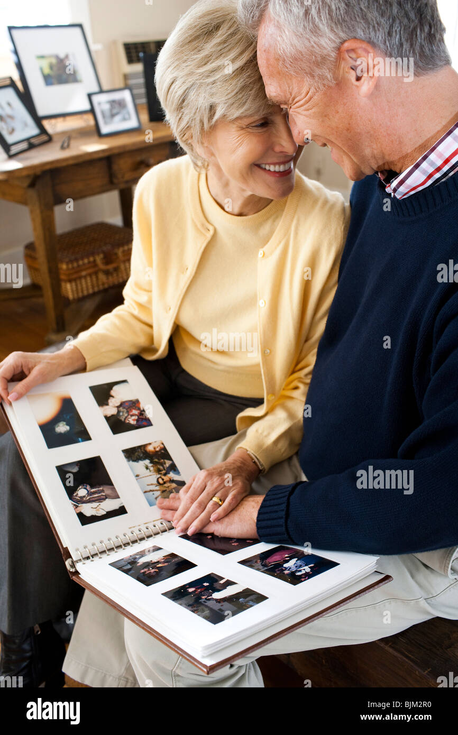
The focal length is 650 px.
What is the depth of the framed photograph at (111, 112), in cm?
286.5
